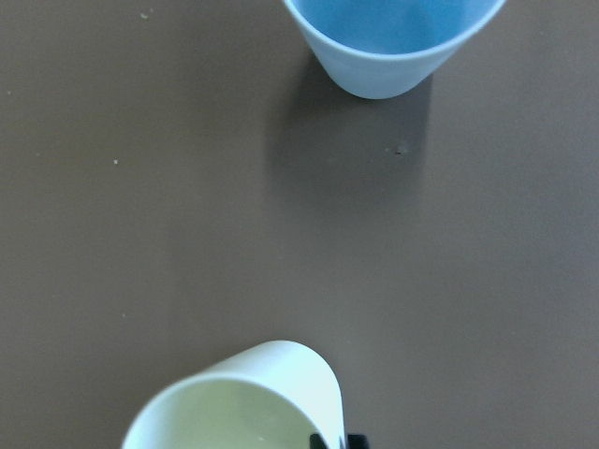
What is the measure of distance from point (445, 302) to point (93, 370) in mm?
188

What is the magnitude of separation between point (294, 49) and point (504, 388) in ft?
0.64

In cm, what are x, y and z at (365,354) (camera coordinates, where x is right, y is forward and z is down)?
(3.2, 21.6, 6.5)

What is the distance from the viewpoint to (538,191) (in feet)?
0.67

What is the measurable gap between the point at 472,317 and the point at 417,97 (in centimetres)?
11.0

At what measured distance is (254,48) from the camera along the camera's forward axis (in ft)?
0.72

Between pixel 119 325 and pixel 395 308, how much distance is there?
0.14 metres

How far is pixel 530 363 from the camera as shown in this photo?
20.7cm

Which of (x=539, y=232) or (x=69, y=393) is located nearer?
(x=539, y=232)

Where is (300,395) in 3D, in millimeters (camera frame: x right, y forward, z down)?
(0, 166, 66)

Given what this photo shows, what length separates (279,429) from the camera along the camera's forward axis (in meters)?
0.21

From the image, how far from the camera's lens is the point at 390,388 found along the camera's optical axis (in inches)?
8.45

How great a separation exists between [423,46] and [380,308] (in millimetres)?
130

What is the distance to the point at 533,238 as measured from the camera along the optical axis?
0.21 m

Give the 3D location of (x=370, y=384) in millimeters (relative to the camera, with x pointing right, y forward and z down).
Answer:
(35, 216, 81)

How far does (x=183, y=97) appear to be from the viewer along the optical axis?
0.735 feet

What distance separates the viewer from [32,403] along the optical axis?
0.24 meters

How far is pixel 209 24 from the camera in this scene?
0.22 metres

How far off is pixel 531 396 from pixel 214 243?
17.2 centimetres

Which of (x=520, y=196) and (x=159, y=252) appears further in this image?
(x=159, y=252)

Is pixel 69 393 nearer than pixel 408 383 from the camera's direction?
No
